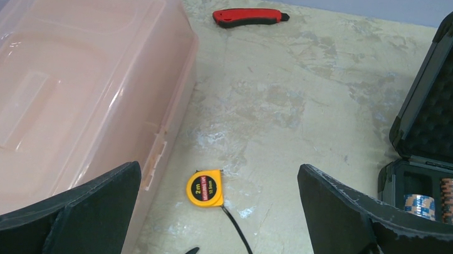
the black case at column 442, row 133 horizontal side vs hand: Right.
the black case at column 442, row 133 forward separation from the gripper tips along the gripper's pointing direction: 17.6 cm.
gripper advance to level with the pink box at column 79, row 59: 15.8 cm.
